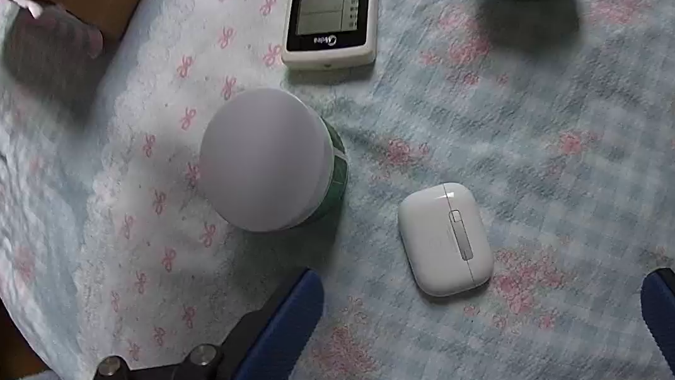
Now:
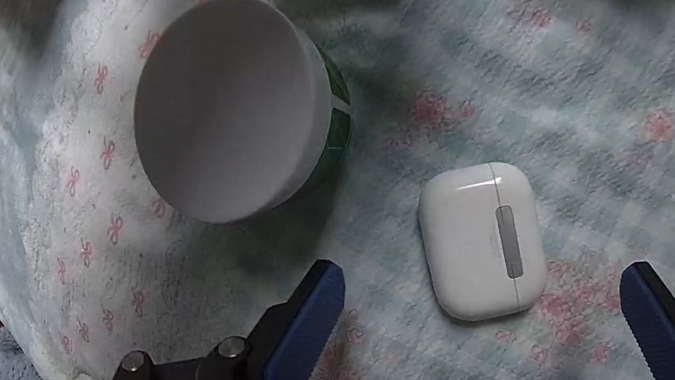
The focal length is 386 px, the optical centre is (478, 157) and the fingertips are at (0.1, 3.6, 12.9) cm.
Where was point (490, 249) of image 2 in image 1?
[448, 244]
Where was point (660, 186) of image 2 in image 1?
[576, 187]
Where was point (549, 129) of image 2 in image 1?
[484, 156]
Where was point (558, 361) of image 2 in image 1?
[515, 327]
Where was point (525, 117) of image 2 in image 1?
[466, 150]
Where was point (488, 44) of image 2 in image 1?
[435, 102]
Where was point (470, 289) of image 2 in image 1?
[437, 274]
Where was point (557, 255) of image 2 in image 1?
[501, 246]
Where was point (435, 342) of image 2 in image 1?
[420, 319]
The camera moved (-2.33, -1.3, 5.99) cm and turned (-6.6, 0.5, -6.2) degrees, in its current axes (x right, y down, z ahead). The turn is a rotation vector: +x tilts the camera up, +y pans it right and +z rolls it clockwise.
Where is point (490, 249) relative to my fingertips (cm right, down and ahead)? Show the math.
Match in image 1: (448, 244)
Lens distortion: small
Corrected for the turn = (448, 244) rotated by (6.6, -0.5, 6.2) degrees = (439, 195)
Parallax in y = 195 - 249 = -54 px
Pixels from centre = 195 - 157 = 38 px
Depth = (focal length * move down - pixels from centre * move ahead) / parallax = (386 * (-1.3) - 38 * 5.99) / (-54) = (-501.8 - 227.62) / (-54) = -729.42 / (-54) = 13.5 cm
Right of the camera = (x - centre x) * depth / focal length = (490 - 478) * 13.5 / 386 = 0.4 cm
Down from the camera = (y - centre y) * depth / focal length = (249 - 157) * 13.5 / 386 = 3.2 cm
From the fingertips = (right, down, depth) - fingertips = (0.4, 3.2, 13.5) - (0.1, 3.6, 12.9) = (0.3, -0.4, 0.6) cm
Would closing now pinch that exact spot? maybe
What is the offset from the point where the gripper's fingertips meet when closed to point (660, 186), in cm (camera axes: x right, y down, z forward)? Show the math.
Match in image 1: (576, 187)
Lens distortion: too large to triangulate
Depth by eye: about 13.7 cm
Right of the camera: about 7.1 cm
Down from the camera: about 1.1 cm
From the fingertips = (right, down, depth) - fingertips = (7.1, 1.1, 13.7) - (0.1, 3.6, 12.9) = (7.0, -2.5, 0.8) cm
Would closing now pinch that exact spot? no
